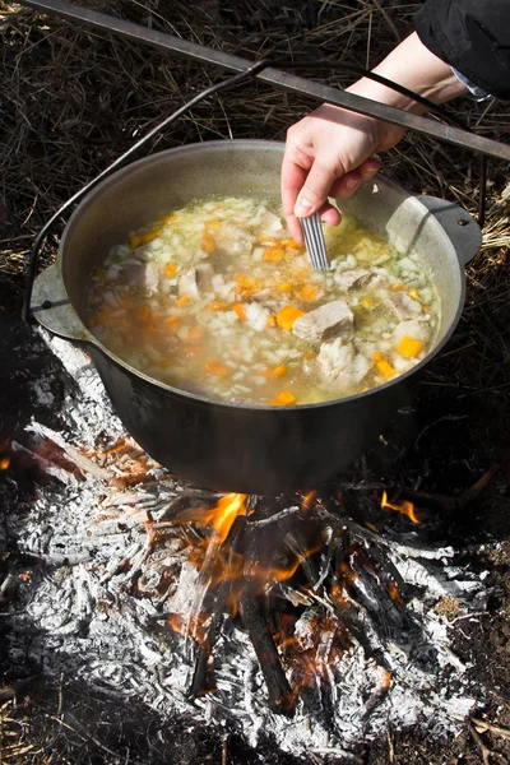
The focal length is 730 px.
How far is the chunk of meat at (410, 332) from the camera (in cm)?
244.3
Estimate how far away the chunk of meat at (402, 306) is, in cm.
252.3
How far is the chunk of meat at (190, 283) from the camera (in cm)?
257.4
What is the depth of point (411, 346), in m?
2.396
